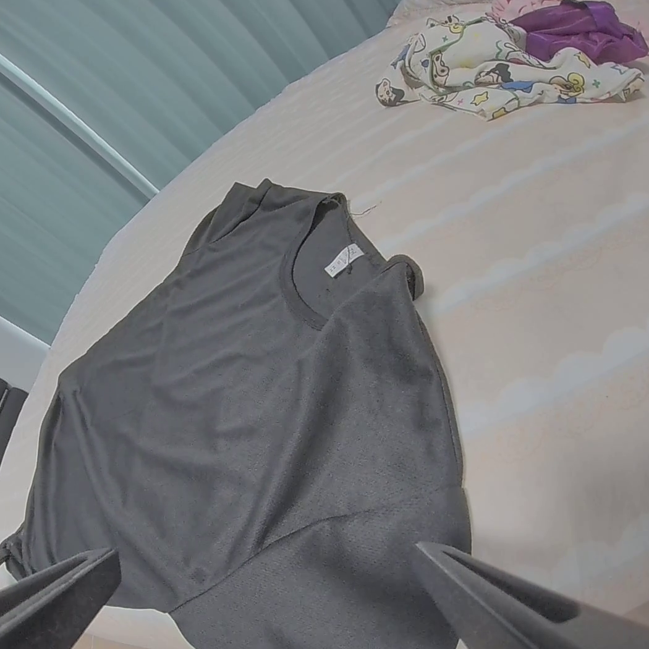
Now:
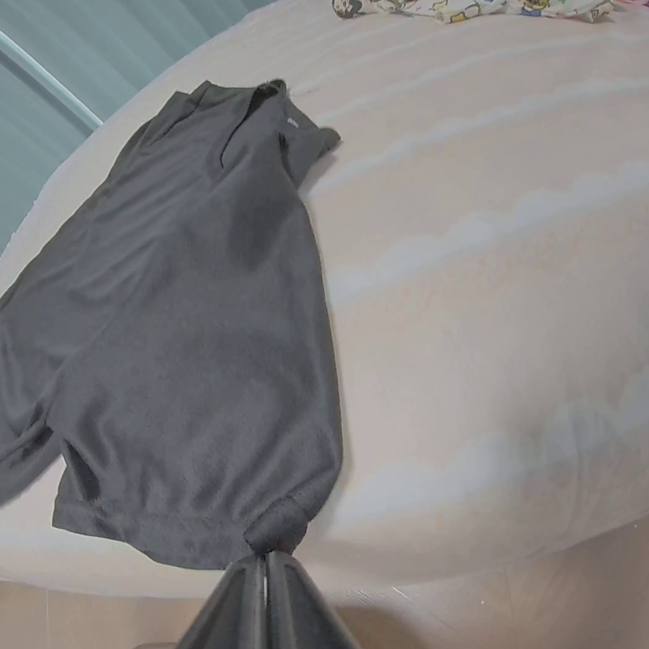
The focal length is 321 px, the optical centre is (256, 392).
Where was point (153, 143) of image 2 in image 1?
[220, 239]
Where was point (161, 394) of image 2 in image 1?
[263, 517]
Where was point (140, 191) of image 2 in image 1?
[214, 293]
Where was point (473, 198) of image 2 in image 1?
[521, 358]
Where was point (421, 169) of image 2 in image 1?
[478, 321]
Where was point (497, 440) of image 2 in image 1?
[523, 571]
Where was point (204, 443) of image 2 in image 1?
[302, 562]
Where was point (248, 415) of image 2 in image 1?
[339, 545]
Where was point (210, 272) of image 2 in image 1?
[302, 416]
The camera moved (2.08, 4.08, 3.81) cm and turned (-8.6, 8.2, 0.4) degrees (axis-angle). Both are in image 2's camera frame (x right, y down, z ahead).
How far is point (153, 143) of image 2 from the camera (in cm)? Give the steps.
Same point in image 1: (220, 239)
Lens distortion: too large to triangulate
Estimated depth ≈ 32.0 cm
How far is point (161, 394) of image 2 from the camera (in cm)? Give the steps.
Same point in image 1: (263, 517)
Lens distortion: small
Without the rotation = (263, 517) rotated by (8.6, -8.2, -0.4) degrees = (218, 465)
Parallax in y = 465 − 394 = 71 px
Pixels from centre = 465 − 392 = 73 px
Depth = (focal length × move down − pixels from centre × move ahead) ÷ parallax = (321 × 4.08 − 73 × 3.81) ÷ 71 = (1309.68 − 278.13) ÷ 71 = 1031.55 ÷ 71 = 14.5 cm
